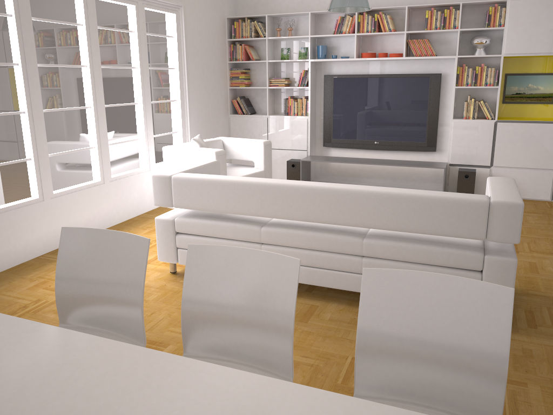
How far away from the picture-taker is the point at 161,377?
1394 mm

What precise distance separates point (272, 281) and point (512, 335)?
6.52 feet

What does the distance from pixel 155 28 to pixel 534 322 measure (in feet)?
16.5

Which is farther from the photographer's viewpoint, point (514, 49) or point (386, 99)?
point (386, 99)

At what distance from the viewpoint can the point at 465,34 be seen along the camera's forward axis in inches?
250

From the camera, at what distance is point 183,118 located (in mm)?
6431

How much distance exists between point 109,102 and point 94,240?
3.43m

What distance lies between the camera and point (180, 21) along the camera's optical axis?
6.17 metres

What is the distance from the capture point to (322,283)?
11.2ft

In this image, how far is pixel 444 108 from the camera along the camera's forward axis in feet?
21.9

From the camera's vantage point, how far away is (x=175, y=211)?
4.00 metres

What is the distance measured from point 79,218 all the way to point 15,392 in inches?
147

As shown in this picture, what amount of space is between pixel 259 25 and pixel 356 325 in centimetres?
534

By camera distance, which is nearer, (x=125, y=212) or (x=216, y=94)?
(x=125, y=212)

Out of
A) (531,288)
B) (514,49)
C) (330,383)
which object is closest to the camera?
(330,383)

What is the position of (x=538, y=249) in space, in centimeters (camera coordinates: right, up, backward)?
(243, -49, -445)

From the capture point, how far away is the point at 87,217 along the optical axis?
4.94m

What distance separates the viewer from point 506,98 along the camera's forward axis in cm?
634

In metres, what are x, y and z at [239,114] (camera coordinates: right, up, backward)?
(-0.59, 1.31, -7.57)

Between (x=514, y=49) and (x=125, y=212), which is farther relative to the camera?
(x=514, y=49)

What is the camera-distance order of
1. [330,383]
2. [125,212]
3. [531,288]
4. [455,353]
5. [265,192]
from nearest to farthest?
[455,353], [330,383], [265,192], [531,288], [125,212]

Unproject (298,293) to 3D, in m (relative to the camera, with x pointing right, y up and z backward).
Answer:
(0.17, -0.72, -3.60)

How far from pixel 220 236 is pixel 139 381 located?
7.46 feet
